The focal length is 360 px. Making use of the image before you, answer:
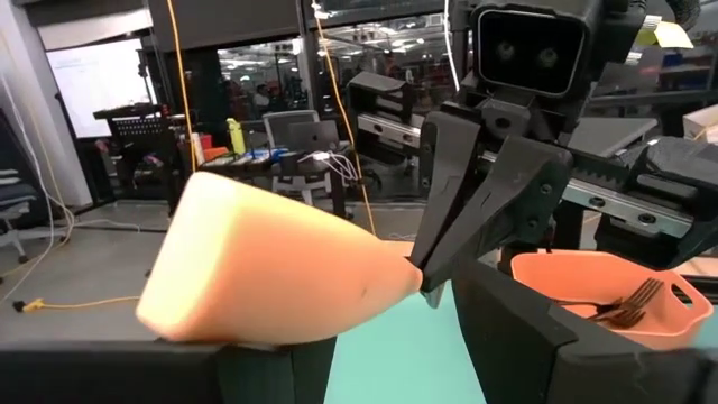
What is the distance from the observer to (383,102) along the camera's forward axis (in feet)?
0.672

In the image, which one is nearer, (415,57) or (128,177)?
(128,177)

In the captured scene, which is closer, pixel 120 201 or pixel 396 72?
pixel 396 72

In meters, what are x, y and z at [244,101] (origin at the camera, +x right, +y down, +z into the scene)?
(-1.187, -1.044, 3.634)

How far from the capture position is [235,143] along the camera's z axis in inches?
96.91

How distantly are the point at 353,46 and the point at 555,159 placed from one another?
11.775ft

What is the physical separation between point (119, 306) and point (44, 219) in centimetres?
189.3

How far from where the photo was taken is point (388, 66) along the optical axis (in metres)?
3.441

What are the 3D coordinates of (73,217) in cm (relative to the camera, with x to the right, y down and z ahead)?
(-298.7, 12.0, 371.5)

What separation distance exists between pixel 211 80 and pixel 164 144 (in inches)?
71.84

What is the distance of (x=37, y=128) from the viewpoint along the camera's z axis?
3.620 m

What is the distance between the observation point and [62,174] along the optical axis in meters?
3.834

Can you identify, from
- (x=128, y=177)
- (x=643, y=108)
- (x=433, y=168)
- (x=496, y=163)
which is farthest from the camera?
(x=643, y=108)

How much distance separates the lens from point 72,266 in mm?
2857

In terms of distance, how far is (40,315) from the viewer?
2229 millimetres

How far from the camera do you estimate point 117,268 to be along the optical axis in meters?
2.759

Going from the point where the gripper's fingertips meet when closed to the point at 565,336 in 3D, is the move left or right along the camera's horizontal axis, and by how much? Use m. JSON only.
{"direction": "right", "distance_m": 0.024}

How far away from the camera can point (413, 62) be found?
134.01 inches

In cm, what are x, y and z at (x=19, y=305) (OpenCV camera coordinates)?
(-224.4, 65.6, 235.6)

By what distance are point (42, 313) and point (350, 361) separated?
106.72 inches

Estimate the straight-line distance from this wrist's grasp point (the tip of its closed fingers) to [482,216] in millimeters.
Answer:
61

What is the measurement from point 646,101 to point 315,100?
109.67 inches

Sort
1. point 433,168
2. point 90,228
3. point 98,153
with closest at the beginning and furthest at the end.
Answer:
point 433,168
point 90,228
point 98,153

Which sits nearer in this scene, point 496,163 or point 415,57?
point 496,163

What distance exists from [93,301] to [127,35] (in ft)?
8.876

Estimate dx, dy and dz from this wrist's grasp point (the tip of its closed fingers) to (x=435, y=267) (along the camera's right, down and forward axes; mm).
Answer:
(19, 5, 32)

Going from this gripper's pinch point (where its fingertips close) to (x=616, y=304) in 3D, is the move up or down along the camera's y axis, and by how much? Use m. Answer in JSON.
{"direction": "down", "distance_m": 0.120}
